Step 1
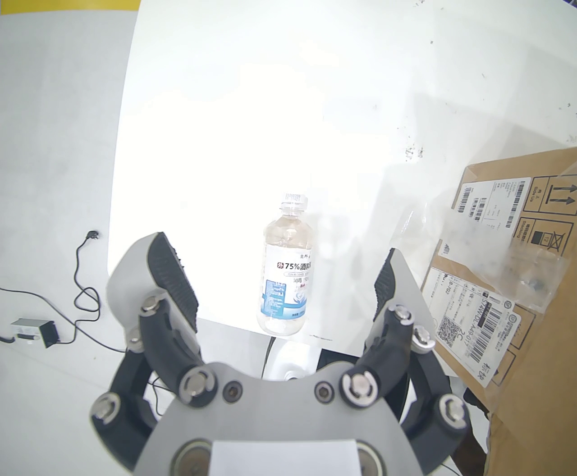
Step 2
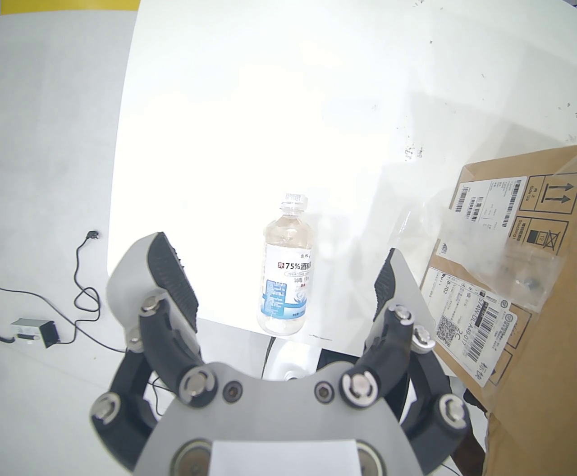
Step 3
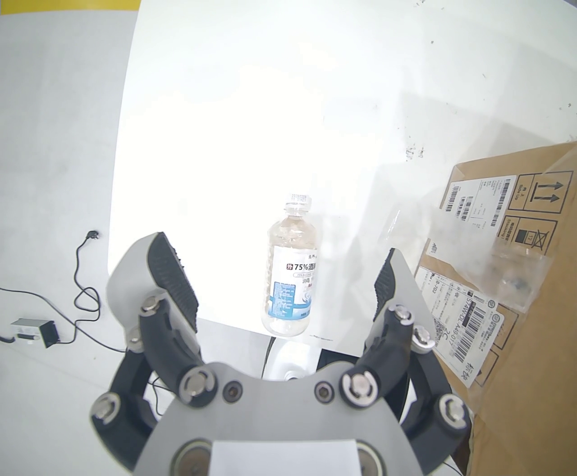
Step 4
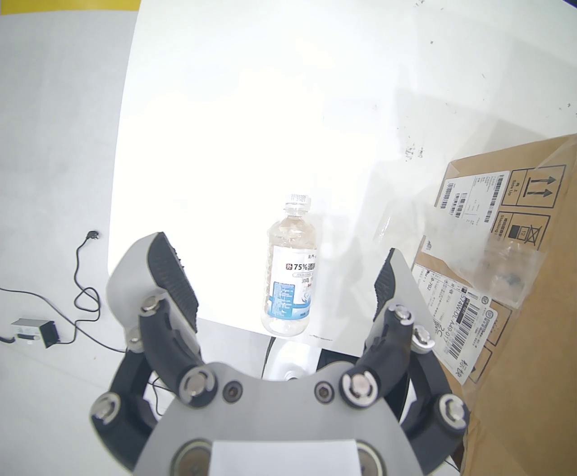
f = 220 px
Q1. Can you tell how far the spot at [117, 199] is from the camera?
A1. 32.5 centimetres

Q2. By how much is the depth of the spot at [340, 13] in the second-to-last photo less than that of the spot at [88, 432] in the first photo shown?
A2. 95.5 centimetres

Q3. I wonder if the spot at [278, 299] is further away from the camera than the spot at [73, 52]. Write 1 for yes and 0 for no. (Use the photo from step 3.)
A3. 0

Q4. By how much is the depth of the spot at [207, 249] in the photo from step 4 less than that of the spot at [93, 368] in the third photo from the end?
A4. 79.9 centimetres

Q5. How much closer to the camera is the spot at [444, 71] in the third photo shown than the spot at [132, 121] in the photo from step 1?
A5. 4.4 centimetres

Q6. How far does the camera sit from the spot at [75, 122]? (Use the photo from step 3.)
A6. 91.8 centimetres

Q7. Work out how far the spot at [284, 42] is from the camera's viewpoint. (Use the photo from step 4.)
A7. 26.8 centimetres

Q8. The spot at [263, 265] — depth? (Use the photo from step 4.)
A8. 32.4 centimetres

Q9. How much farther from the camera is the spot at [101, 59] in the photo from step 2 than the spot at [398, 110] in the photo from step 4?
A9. 59.6 centimetres

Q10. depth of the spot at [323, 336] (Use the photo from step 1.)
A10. 33.8 centimetres

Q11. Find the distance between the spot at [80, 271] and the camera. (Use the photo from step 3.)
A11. 103.4 centimetres

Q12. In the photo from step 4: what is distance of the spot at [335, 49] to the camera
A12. 26.5 centimetres

